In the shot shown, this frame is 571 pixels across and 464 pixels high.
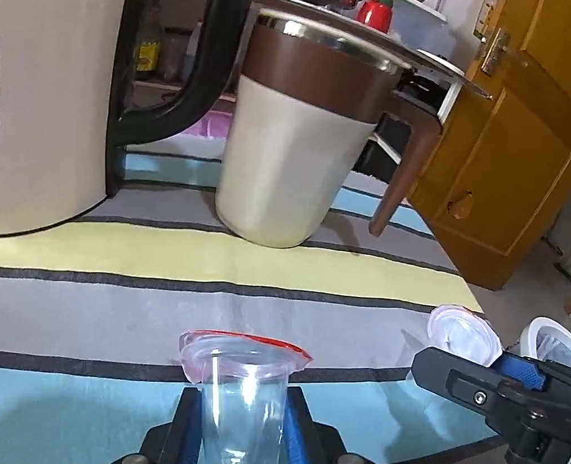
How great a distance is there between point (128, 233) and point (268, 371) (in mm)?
130

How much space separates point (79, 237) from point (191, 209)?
3.04 inches

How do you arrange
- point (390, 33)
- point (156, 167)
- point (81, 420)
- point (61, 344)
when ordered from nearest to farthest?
point (81, 420)
point (61, 344)
point (156, 167)
point (390, 33)

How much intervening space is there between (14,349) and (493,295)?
5.898 ft

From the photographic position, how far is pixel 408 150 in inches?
7.65

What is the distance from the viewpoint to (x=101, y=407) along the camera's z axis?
102mm

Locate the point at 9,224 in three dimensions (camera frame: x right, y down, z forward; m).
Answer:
(-0.153, -0.013, 0.149)

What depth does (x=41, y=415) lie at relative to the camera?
0.291 feet

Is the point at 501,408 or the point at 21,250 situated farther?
the point at 21,250

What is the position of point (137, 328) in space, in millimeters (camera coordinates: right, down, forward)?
(-65, 41, 137)

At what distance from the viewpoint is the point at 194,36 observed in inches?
35.50

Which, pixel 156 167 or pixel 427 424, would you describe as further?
pixel 156 167

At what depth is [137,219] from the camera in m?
0.199

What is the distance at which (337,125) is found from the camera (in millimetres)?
171

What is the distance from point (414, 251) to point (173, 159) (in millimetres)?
219

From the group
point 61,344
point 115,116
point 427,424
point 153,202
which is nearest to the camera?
point 61,344

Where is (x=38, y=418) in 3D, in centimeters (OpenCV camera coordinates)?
(-9.0, 6.4, 8.7)

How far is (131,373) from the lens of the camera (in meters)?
0.118

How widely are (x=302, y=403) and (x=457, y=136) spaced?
3.779 ft

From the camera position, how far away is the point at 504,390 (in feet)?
0.325

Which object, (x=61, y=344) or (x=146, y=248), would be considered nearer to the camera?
(x=61, y=344)

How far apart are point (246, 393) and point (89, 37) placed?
0.581 feet

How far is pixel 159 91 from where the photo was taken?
3.279 ft
